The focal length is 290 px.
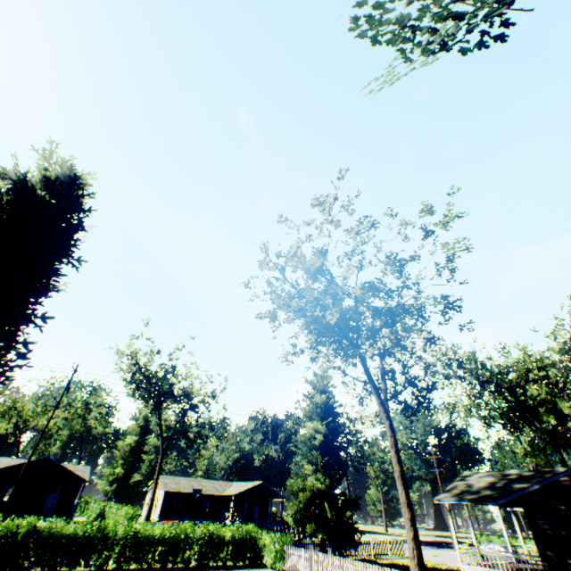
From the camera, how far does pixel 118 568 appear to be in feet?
55.1

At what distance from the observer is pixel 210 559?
19.5 metres

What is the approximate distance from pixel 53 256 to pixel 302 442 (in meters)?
26.0

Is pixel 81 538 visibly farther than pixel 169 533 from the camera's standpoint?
No

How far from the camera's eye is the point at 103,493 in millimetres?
65875

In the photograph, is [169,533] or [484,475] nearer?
[169,533]

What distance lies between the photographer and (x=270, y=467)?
69.2 meters

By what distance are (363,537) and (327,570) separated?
137 feet

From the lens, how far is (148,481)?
75875 millimetres

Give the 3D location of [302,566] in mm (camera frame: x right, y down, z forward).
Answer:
(1099, 17721, 18031)

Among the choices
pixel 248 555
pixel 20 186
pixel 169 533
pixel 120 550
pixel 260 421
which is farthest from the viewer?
pixel 260 421

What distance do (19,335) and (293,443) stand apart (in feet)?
225

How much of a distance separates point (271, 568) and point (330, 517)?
20.6 feet

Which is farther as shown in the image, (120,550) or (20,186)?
(120,550)

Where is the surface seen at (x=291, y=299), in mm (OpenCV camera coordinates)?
(465, 1109, 22891)

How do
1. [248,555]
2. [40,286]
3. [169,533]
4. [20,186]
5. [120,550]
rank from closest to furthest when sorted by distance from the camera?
[20,186] → [40,286] → [120,550] → [169,533] → [248,555]

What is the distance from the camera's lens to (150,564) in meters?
17.5

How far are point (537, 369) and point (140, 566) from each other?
4376 cm

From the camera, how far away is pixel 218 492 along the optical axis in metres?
50.0

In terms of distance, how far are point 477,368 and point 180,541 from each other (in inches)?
1675

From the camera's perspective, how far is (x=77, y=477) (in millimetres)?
35375

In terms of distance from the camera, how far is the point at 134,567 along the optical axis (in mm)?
17266

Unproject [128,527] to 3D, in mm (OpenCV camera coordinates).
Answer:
(-9816, 15100, 17797)
